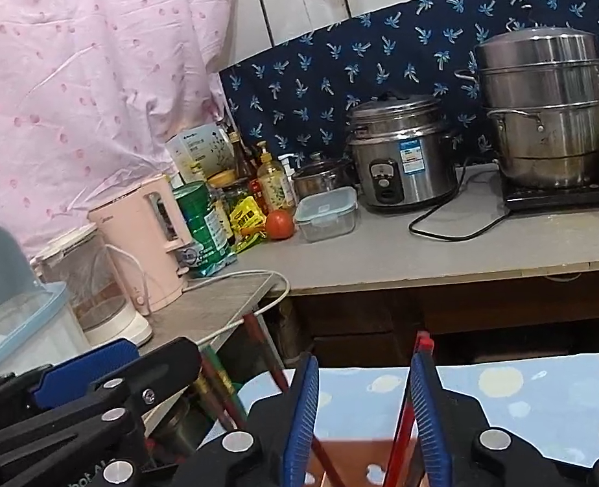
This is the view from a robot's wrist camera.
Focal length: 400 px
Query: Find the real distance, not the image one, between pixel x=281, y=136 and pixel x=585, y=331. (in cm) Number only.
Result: 106.9
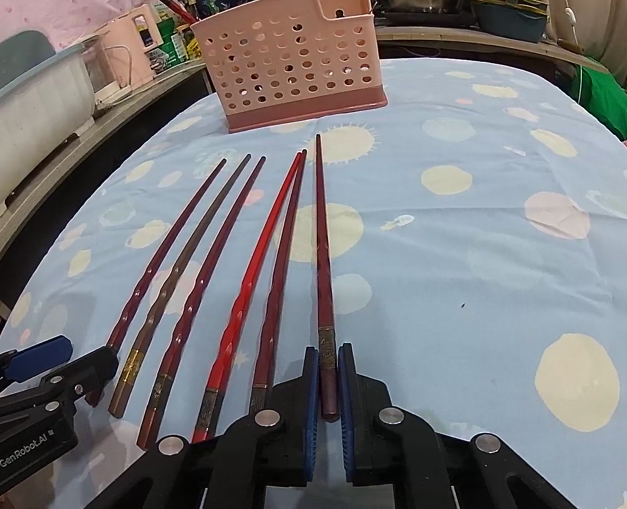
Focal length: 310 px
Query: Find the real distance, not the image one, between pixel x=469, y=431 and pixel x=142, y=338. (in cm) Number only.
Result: 17.0
